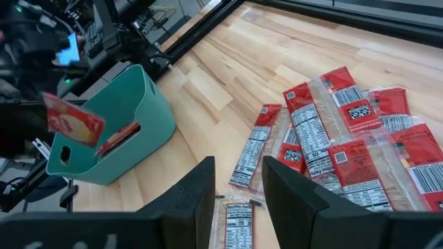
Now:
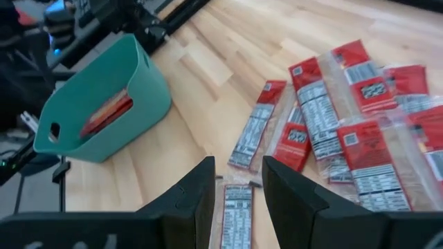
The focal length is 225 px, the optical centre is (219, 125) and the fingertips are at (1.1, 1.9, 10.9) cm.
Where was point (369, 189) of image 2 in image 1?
[360, 204]
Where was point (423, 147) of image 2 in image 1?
[405, 163]
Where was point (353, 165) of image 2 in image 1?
[344, 182]
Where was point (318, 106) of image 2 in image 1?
[310, 128]
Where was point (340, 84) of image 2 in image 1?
[329, 106]
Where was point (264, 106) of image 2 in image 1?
[261, 129]
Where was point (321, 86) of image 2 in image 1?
[312, 108]
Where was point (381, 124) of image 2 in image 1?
[367, 142]
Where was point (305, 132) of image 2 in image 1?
[300, 152]
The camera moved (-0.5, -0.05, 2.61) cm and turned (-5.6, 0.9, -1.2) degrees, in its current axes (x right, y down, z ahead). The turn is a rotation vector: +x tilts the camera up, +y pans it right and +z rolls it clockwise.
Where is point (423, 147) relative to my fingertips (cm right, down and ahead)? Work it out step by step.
In image 1: (405, 163)
Lens distortion: small
Corrected for the turn = (405, 163) rotated by (5.6, -0.9, 1.2) degrees = (396, 144)
Disparity in x = 396 - 423 = -27 px
Pixels from centre = 396 - 219 = 177 px
Depth = (focal length × move right - pixels from centre × move ahead) / disparity = (225 × (-0.5) - 177 × 2.61) / (-27) = (-112.5 - 461.97) / (-27) = -574.47 / (-27) = 21.3 cm
Right of the camera ≈ 19.6 cm
Down from the camera ≈ 2.1 cm
From the fingertips = (right, down, depth) - fingertips = (19.6, 2.1, 21.3) - (1.1, 1.9, 10.9) = (18.5, 0.2, 10.4) cm
If I closed now, would that point be between the fingertips? no
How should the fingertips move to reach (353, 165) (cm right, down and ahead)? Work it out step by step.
In image 1: (344, 182)
Lens distortion: small
Corrected for the turn = (344, 182) rotated by (5.6, -0.9, 1.2) degrees = (336, 161)
Disparity in x = 336 - 353 = -17 px
Pixels from centre = 336 - 219 = 117 px
Depth = (focal length × move right - pixels from centre × move ahead) / disparity = (225 × (-0.5) - 117 × 2.61) / (-17) = (-112.5 - 305.37) / (-17) = -417.87 / (-17) = 24.6 cm
Right of the camera = (x - centre x) × depth / focal length = (353 - 219) × 24.6 / 225 = 14.7 cm
Down from the camera = (y - centre y) × depth / focal length = (165 - 125) × 24.6 / 225 = 4.4 cm
From the fingertips = (right, down, depth) - fingertips = (14.7, 4.4, 24.6) - (1.1, 1.9, 10.9) = (13.6, 2.5, 13.7) cm
If I closed now, would that point be between the fingertips? no
